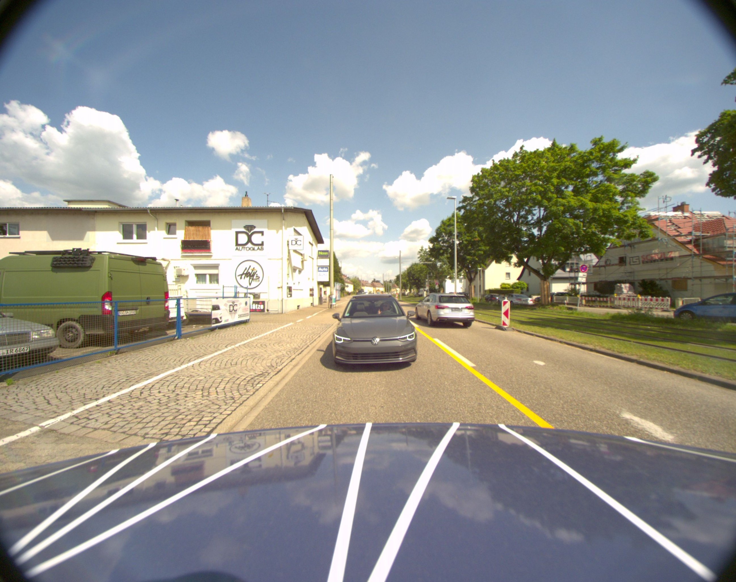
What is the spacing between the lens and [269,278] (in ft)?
58.7

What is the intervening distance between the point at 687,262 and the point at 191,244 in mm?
41865

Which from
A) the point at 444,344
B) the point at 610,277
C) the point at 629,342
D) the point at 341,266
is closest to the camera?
the point at 444,344

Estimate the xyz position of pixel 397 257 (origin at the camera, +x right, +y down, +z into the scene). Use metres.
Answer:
(5.72, -7.44, 52.65)

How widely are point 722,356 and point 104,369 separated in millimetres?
14798

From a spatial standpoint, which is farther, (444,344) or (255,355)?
(444,344)

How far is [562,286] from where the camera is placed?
41.4 meters

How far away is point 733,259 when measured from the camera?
20081 mm

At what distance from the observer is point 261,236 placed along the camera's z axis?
58.5 feet

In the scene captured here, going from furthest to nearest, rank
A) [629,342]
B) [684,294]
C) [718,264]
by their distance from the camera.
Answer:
[684,294]
[718,264]
[629,342]

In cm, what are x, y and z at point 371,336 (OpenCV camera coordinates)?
(5, 84, 510)

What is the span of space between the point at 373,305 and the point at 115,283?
6956mm

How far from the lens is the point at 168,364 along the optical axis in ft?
19.1

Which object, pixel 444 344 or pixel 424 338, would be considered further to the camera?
pixel 424 338

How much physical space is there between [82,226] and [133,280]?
57.3 ft

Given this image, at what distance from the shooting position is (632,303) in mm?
22706

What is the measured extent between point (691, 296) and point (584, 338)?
25859 millimetres

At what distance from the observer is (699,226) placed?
25.4 meters

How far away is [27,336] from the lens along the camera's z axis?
4474 mm

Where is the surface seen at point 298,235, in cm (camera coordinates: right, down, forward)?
(-579, -473, 2108)

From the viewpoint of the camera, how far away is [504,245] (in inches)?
969

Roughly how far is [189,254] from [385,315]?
17123mm

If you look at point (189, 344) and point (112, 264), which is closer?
point (112, 264)
